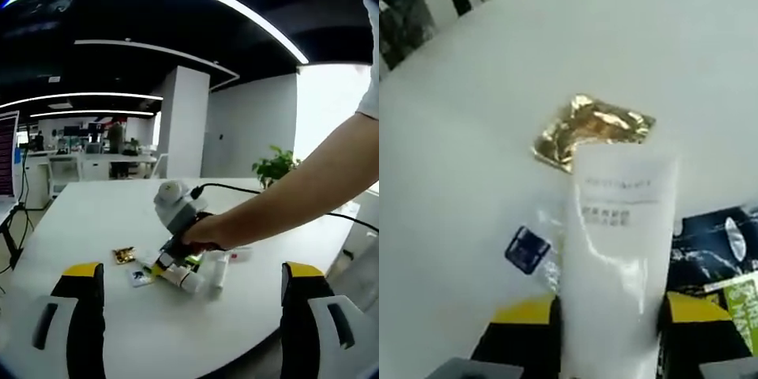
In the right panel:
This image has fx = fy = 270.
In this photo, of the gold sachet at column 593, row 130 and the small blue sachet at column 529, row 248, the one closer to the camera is the small blue sachet.
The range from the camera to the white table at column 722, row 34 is 0.217 metres.
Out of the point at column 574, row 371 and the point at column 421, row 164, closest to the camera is the point at column 574, row 371.
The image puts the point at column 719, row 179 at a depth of 0.149 metres.
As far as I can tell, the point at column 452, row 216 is 0.176 metres from the camera.
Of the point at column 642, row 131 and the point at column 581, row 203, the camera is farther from the point at column 642, row 131.
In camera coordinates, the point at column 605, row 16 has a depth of 0.262 metres.
